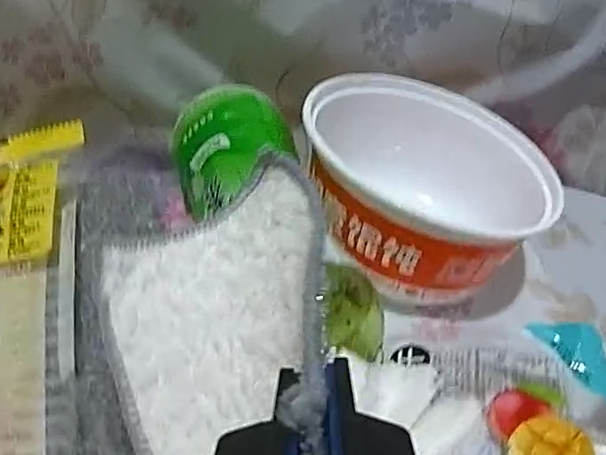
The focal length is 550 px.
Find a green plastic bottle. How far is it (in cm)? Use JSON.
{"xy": [221, 135], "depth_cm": 26.6}
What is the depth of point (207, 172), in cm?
25.5
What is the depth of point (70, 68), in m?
0.249
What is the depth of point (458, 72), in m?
0.343
